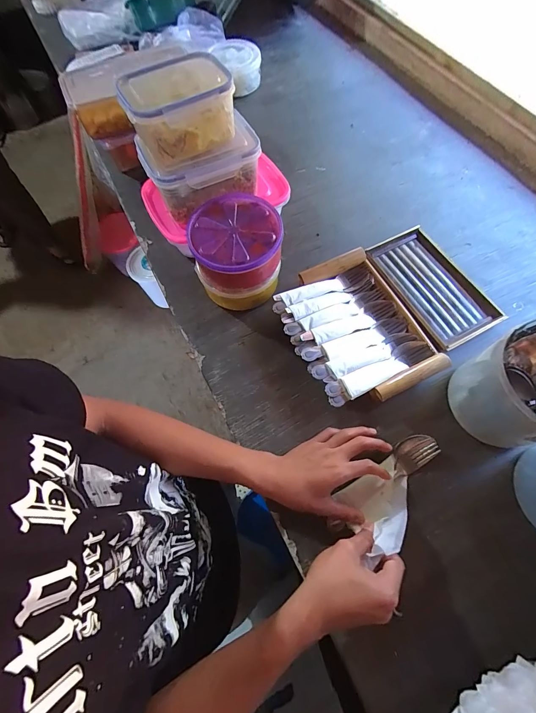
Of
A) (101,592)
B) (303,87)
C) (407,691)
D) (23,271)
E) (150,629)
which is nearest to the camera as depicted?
(101,592)

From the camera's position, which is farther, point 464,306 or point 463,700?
point 464,306

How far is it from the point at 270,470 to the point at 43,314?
5.986 ft

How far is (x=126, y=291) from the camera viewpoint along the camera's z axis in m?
1.791

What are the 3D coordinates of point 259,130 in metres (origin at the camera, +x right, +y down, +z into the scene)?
(-0.017, -0.497, 0.690)

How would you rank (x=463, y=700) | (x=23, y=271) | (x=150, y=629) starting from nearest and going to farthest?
(x=150, y=629) < (x=463, y=700) < (x=23, y=271)

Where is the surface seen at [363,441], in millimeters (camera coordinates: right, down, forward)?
(131, 116, 431)

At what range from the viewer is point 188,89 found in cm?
40.7

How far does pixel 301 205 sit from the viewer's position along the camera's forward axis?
0.645 m

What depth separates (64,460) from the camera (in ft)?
0.833

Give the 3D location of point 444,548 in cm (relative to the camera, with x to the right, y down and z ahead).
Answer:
(23.0, 24.9, 41.1)

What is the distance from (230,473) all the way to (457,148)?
2.760 ft

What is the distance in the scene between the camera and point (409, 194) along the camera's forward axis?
0.651 metres

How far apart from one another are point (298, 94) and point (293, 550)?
3.241 ft

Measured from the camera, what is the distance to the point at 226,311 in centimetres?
55.2

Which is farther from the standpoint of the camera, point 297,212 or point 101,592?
point 297,212

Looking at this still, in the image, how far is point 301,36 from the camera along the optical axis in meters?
0.844

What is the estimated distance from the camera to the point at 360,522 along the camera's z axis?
419 millimetres

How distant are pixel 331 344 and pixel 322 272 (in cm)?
13.9

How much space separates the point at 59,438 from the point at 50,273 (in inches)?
75.10

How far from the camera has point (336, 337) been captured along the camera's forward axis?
493 mm

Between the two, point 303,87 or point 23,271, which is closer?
point 303,87

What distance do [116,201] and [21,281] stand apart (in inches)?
29.00
